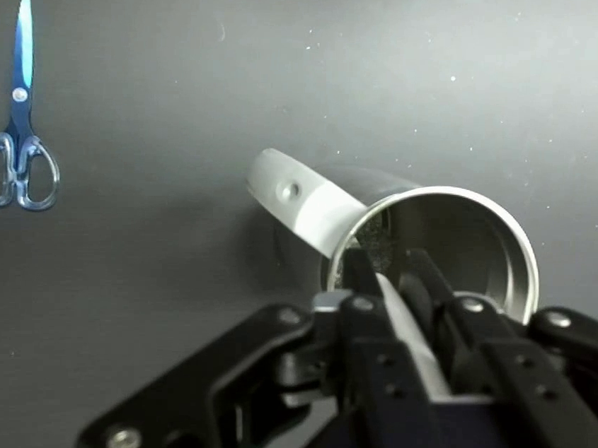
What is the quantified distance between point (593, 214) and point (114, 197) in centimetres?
40.8

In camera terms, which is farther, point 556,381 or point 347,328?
point 347,328

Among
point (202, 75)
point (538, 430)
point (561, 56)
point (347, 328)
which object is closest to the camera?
point (538, 430)

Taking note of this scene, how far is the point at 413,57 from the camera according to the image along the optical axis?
16.67 inches

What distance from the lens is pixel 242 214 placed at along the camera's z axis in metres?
0.425

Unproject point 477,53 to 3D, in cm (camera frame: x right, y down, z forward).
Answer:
(14.6, -14.0, 42.8)

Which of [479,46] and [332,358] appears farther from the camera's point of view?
[479,46]

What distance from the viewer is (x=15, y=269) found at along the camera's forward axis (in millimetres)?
411

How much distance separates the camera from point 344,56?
16.42 inches

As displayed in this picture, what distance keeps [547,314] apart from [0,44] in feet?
1.370

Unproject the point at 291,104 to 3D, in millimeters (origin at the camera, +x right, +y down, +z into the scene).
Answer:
(-6, -96, 417)

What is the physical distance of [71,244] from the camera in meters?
0.413

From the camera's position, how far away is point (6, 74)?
0.391 meters

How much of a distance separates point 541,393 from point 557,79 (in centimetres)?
41.9

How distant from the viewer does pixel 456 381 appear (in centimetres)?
11.6

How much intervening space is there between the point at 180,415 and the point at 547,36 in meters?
0.453

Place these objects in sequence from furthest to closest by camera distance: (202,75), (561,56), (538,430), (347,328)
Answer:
(561,56) > (202,75) > (347,328) > (538,430)

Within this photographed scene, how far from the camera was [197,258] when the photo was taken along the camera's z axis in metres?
0.426

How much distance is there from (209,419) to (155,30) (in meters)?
0.373

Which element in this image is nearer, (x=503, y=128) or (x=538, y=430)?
(x=538, y=430)

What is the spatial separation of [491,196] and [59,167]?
1.164 feet

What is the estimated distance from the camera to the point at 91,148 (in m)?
0.405

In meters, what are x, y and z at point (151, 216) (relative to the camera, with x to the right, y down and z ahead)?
(-0.119, -0.006, 0.417)
